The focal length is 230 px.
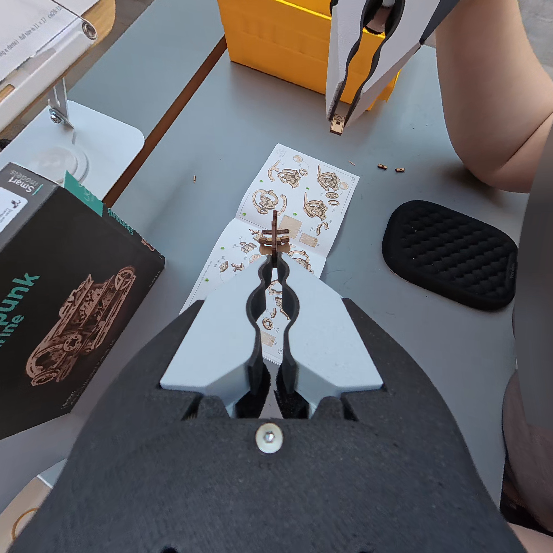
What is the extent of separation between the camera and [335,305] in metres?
0.09

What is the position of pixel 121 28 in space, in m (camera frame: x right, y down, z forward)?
(-0.992, -1.587, 1.484)

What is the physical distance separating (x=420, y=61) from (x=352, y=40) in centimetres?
43.4

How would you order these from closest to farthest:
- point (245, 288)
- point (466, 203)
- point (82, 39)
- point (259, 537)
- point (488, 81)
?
point (259, 537) → point (245, 288) → point (82, 39) → point (488, 81) → point (466, 203)

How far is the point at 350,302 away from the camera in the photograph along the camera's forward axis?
3.70 inches

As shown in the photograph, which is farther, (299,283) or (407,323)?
(407,323)

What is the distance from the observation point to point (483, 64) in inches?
10.19

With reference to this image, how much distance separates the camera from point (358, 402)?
0.06 m

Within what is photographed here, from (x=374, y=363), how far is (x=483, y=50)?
380mm

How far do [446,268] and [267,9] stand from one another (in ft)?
1.42

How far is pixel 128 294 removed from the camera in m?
0.26

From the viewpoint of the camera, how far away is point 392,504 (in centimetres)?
4.1

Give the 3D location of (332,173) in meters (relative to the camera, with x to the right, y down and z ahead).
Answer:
(0.088, -0.161, 0.362)

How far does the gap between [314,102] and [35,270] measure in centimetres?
44.7

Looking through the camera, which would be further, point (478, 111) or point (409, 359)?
point (478, 111)

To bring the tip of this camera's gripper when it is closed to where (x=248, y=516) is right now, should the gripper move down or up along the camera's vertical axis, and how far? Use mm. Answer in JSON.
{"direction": "down", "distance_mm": 56}

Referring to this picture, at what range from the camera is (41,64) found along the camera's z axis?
0.669ft

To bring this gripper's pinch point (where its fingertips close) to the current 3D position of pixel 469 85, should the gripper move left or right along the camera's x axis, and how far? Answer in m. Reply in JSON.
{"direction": "right", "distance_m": 0.232}

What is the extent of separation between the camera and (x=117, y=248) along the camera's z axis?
0.695 ft

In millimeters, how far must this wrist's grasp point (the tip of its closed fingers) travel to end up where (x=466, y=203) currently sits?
377

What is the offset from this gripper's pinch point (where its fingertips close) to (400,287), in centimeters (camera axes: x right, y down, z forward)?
(17.2, 2.9, 16.7)

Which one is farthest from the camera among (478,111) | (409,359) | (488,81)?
(478,111)

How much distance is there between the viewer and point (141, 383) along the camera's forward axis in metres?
0.07

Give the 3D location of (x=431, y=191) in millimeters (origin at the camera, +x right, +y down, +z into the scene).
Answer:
(244, -133, 365)

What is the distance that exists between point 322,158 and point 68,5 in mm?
314

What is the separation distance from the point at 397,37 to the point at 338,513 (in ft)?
0.82

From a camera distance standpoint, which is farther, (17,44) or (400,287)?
(400,287)
